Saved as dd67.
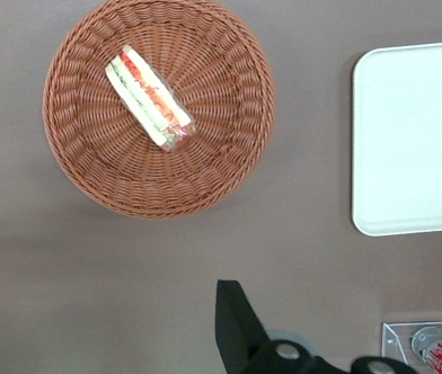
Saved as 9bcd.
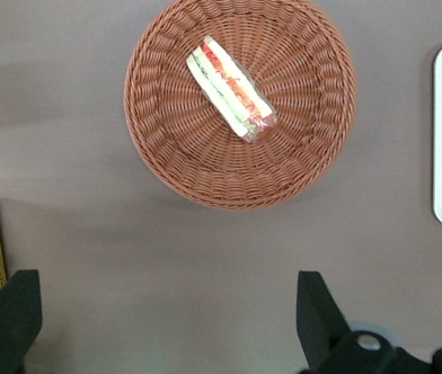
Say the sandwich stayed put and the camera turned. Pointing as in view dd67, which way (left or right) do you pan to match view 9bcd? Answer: left
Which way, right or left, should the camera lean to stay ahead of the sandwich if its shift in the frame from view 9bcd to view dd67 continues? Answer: left
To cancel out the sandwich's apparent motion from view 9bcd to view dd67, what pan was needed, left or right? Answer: left
